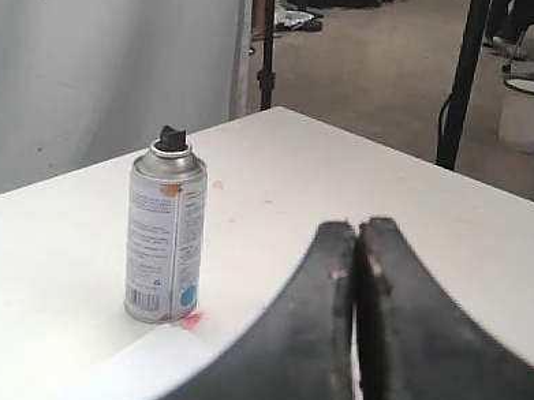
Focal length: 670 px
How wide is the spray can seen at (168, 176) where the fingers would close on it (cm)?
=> Close to 5.8 centimetres.
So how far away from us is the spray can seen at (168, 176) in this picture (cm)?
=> I'd say 52.6 centimetres.
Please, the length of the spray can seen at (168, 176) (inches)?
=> That's around 6.4 inches.
